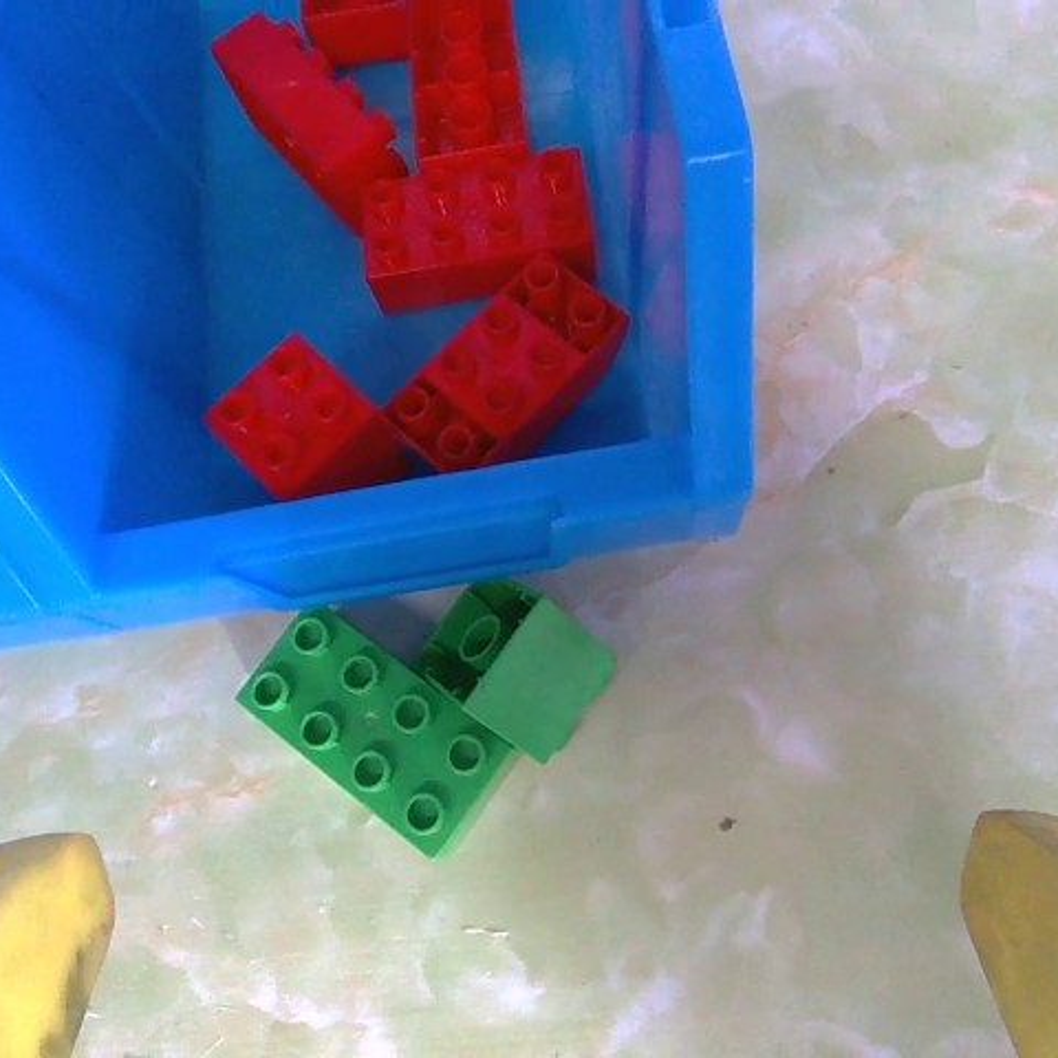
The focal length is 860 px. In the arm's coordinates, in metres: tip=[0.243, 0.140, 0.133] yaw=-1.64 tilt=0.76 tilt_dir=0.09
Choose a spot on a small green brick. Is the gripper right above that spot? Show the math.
Small green brick: at (552, 666)
Going straight down, the gripper lands at: (610, 832)
Offset right in the image ≈ -0.010 m
Offset up in the image ≈ 0.037 m
Image right, in the arm's axes = (cos(yaw), sin(yaw)) = (cos(-1.64), sin(-1.64)) = (-0.069, -0.998)
Image up, in the arm's axes = (-sin(yaw), cos(yaw)) = (0.998, -0.069)
Move = offset right × image right + offset up × image up = -0.010 × (-0.069, -0.998) + 0.037 × (0.998, -0.069) = (0.038, 0.007) m
Target = tip + move = (0.243, 0.140) + (0.038, 0.007) = (0.281, 0.147) m
Distance to move = √(0.038² + 0.007²) = 0.039 m
Lined up (within 0.02 m)? 0.039 ≥ 0.02, so no
